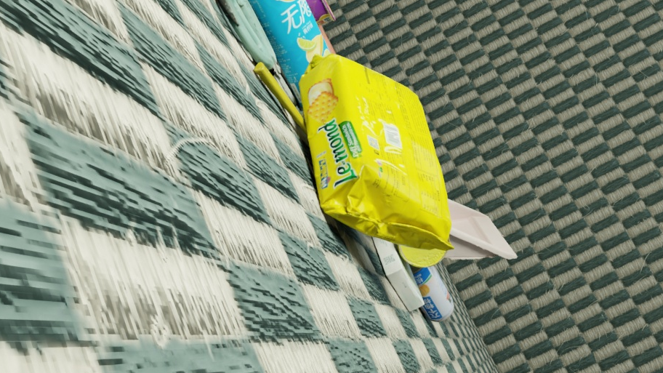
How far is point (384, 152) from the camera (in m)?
0.721
